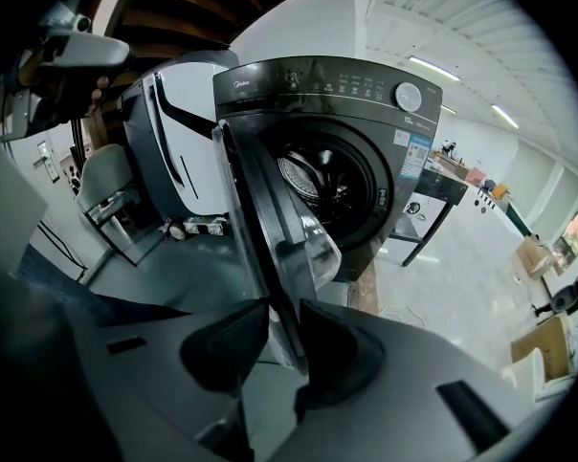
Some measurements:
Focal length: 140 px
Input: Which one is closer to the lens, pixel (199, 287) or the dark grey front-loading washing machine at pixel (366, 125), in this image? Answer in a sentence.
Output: Of the dark grey front-loading washing machine at pixel (366, 125) and pixel (199, 287), the one nearer the lens is the dark grey front-loading washing machine at pixel (366, 125).
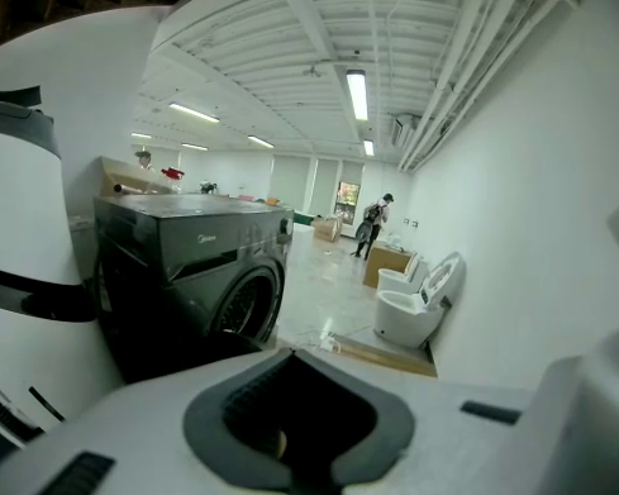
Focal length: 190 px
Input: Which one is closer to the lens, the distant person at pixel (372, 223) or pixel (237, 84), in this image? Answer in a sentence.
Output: Of pixel (237, 84) and the distant person at pixel (372, 223), the one nearer the lens is pixel (237, 84).
